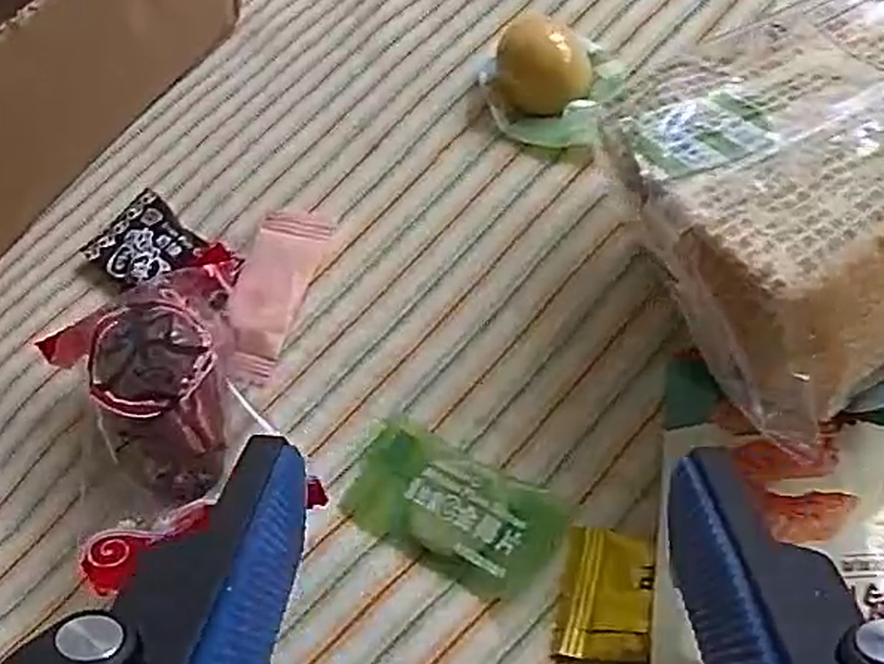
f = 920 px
> will need to grip the yellow candy located at <540, 58>, how wide is it
[millimeters] Roughly is fine.
approximately 26 millimetres
> How far away from the viewer does the yellow candy located at <540, 58> sit? [millimeters] Roughly is fine.
approximately 245 millimetres
